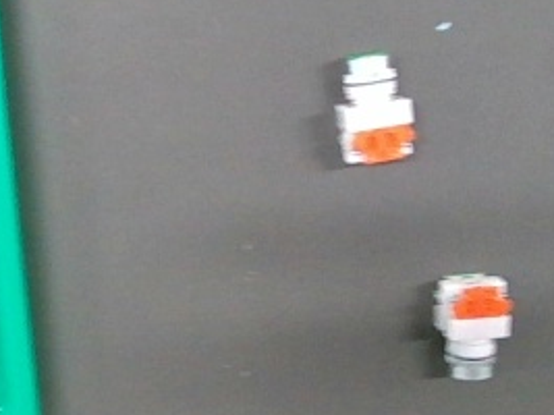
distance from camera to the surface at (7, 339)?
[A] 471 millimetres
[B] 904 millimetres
A
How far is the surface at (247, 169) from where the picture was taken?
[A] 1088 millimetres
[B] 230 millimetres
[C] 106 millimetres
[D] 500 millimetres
D
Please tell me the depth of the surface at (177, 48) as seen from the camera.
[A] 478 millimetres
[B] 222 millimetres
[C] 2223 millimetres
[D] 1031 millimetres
A
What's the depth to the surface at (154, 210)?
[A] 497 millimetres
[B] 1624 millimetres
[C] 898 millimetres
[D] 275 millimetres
A
